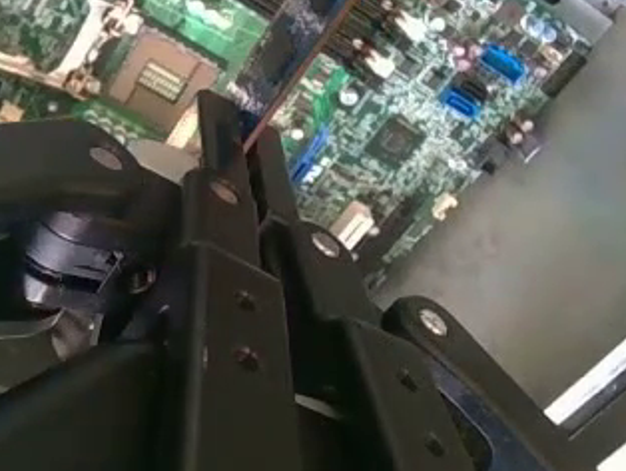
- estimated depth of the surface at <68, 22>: 12.9 inches
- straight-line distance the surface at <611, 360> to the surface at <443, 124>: 6.0 inches
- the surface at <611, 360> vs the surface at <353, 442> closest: the surface at <353, 442>
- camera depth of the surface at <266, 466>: 2.8 inches
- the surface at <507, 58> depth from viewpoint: 14.2 inches
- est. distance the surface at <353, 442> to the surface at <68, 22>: 11.3 inches
